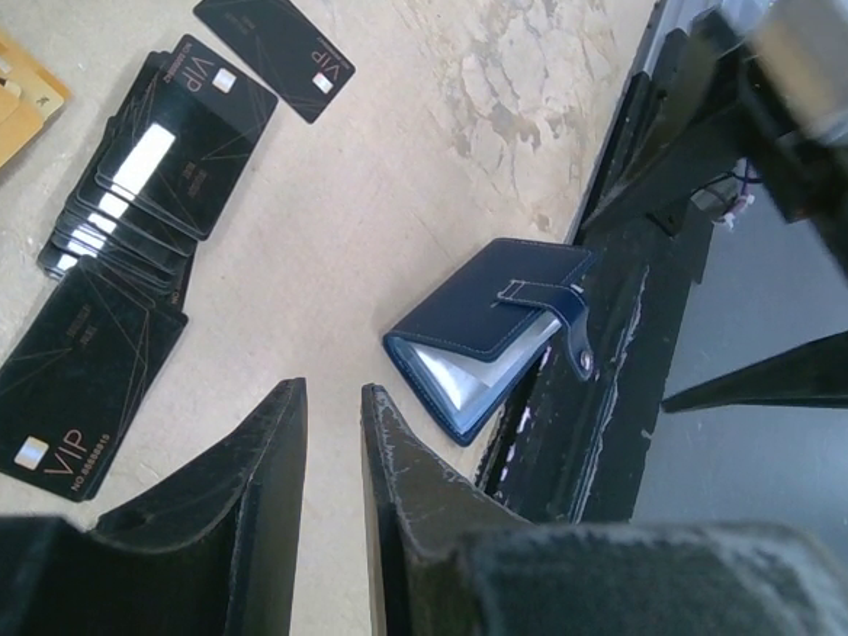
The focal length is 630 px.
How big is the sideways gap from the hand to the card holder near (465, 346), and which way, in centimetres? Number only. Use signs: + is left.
-5.7
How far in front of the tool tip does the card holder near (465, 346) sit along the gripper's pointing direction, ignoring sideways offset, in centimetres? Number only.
10.5
